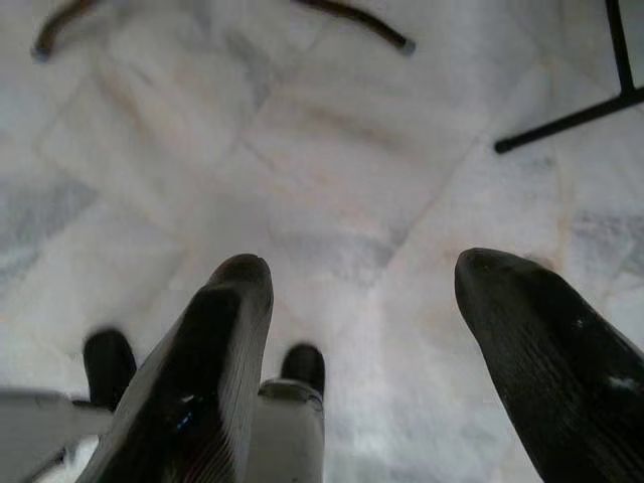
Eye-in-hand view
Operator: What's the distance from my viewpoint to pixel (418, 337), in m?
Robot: 0.658 m
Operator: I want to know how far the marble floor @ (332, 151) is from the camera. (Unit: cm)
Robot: 68.7 cm
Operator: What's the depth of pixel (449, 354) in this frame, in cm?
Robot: 65.6 cm
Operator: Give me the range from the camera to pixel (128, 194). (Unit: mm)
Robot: 670 mm
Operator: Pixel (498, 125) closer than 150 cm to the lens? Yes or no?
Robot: yes
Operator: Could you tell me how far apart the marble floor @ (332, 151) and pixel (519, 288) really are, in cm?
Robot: 63.3 cm
